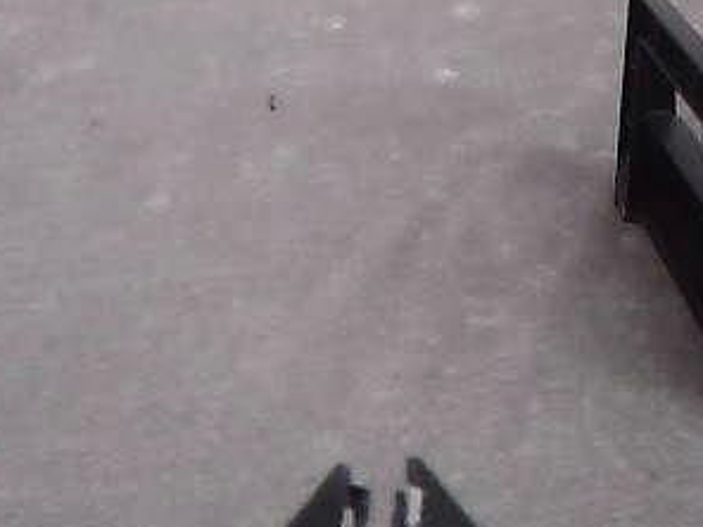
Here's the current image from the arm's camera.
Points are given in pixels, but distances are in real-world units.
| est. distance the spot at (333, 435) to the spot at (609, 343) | 87 millimetres |
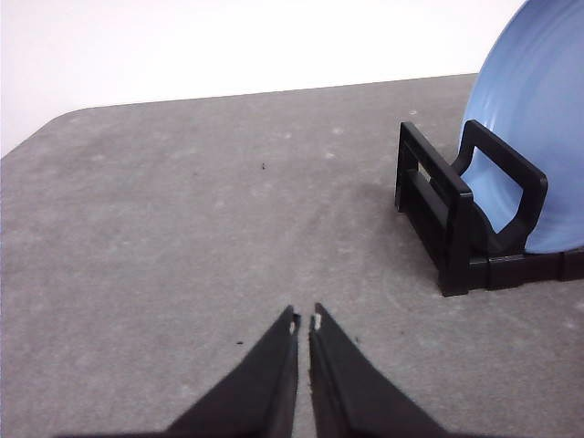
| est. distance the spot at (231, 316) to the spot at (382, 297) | 104 millimetres |
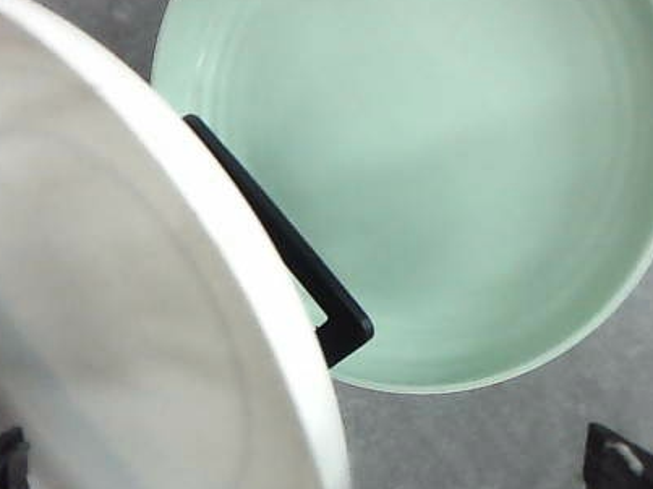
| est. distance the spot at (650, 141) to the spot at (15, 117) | 193 millimetres |
